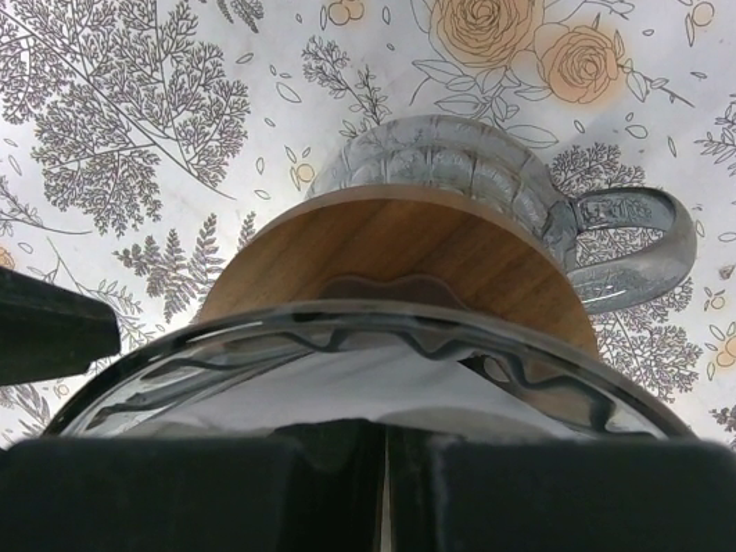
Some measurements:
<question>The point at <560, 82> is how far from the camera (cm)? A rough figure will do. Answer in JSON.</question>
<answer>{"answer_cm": 20}</answer>
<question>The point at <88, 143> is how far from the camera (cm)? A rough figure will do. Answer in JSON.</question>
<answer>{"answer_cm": 24}</answer>
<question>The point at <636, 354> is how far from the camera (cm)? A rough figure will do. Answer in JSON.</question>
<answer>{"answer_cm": 24}</answer>
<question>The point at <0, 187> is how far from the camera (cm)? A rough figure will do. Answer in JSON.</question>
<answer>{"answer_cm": 25}</answer>
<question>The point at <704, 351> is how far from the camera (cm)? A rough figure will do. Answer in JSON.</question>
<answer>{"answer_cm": 23}</answer>
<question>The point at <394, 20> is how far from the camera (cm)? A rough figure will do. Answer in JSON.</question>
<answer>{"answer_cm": 20}</answer>
